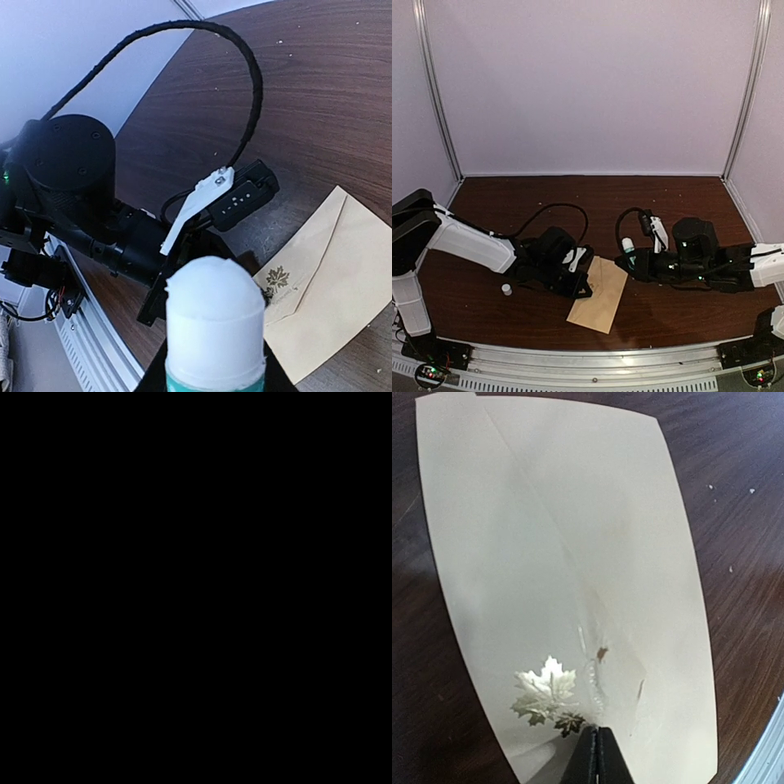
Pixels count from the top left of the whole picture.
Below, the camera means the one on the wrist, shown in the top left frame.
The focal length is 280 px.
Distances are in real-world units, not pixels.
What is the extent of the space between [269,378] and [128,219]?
174 mm

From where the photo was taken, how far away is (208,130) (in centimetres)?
42.0

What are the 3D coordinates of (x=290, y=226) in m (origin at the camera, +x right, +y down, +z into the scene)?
(0.093, 0.030, 0.261)

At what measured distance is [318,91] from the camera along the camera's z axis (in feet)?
1.03

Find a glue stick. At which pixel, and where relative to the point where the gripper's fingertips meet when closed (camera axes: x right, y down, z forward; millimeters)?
(214, 314), offset (-2, -30, -40)

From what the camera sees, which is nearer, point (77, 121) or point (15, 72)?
point (77, 121)

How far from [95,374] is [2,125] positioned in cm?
55.7

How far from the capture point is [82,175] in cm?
14.6

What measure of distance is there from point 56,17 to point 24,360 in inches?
32.68

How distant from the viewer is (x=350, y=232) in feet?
0.71

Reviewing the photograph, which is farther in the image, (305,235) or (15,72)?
(15,72)

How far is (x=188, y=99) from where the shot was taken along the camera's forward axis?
0.51m

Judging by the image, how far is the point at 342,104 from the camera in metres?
0.28

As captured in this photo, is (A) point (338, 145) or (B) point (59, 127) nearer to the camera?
(B) point (59, 127)

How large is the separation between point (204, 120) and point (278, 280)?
0.941ft

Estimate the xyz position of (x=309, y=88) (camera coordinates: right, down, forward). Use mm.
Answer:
(147, -141, 324)

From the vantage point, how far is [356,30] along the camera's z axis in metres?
0.31

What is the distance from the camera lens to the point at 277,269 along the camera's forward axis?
0.815ft
